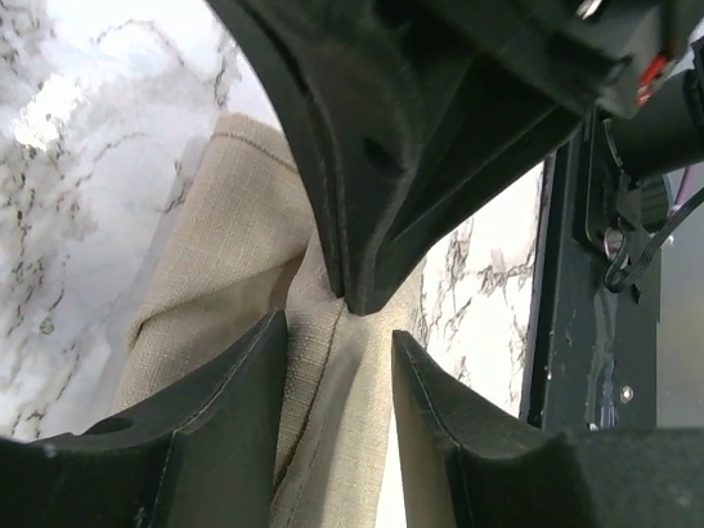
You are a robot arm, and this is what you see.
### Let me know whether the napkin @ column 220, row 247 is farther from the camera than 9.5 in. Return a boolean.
False

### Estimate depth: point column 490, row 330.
10.2 in

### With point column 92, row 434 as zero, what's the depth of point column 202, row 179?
3.6 in

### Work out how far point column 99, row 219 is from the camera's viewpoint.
6.2 in

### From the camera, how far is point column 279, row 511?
5.4 in

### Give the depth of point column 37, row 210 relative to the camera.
5.8 in

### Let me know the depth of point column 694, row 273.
17.2 in

